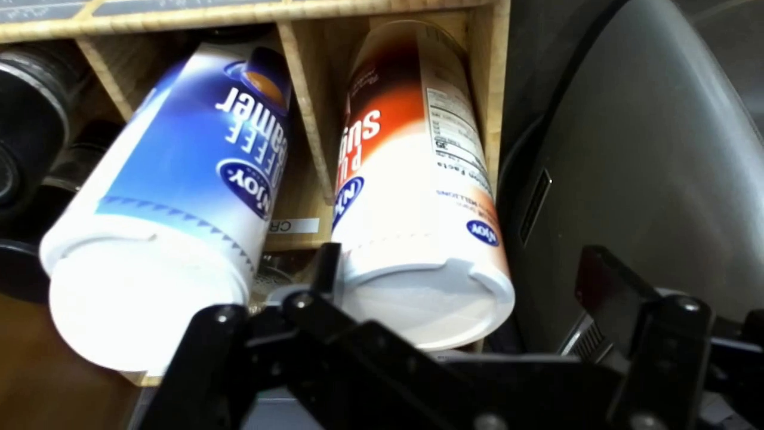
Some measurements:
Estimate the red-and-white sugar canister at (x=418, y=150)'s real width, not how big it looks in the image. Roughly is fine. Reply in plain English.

Somewhere near 0.07 m.

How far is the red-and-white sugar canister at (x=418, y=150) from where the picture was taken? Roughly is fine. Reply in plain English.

Looks like 0.18 m.

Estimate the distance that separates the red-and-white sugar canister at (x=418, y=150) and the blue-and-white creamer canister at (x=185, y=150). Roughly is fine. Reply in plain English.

Just about 0.09 m.

